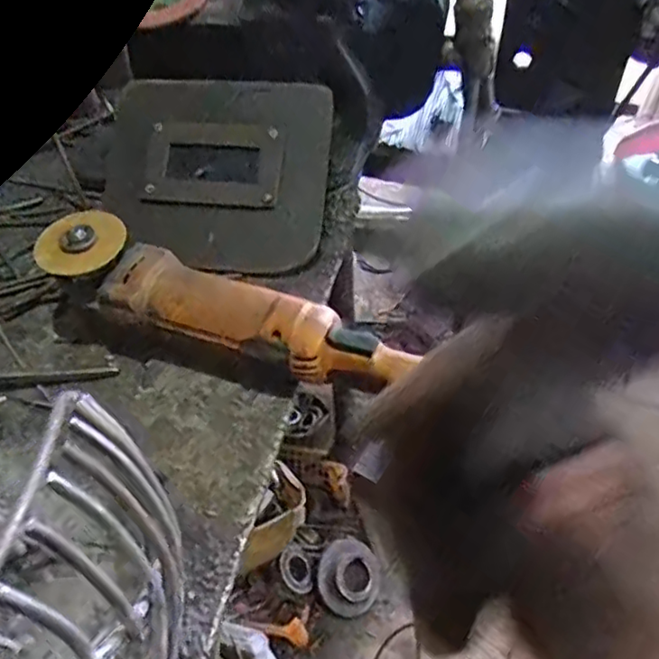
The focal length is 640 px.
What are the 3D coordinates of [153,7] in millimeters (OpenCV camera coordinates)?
(-178, -327, 646)

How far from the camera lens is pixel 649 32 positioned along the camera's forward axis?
3.413ft

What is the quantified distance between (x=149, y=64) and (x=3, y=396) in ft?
1.202

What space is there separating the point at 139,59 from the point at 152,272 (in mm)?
280

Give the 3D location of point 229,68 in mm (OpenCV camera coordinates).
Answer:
(-99, -260, 632)

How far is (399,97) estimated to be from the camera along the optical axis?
2.067 ft

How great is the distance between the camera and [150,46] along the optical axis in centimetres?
64.9

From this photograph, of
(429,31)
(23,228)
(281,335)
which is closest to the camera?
(281,335)

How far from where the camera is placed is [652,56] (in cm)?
109.0

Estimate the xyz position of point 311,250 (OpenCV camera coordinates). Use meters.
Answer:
(-0.016, -0.074, 0.594)

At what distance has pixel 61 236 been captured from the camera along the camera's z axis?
50.7 cm

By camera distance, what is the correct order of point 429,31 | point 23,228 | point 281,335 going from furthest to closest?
point 23,228
point 429,31
point 281,335

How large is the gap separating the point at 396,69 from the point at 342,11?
0.252 feet

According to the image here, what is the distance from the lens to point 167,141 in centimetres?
61.7

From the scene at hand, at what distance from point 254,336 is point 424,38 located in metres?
0.327

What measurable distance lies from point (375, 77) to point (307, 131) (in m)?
0.091

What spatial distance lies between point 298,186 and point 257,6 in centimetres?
17.0

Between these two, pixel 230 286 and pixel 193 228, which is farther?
pixel 193 228

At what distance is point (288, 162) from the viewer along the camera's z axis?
1.945 ft

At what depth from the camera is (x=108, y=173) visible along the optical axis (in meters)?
0.636

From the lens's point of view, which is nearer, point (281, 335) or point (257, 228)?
point (281, 335)

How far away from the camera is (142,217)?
24.24 inches

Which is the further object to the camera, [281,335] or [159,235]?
[159,235]
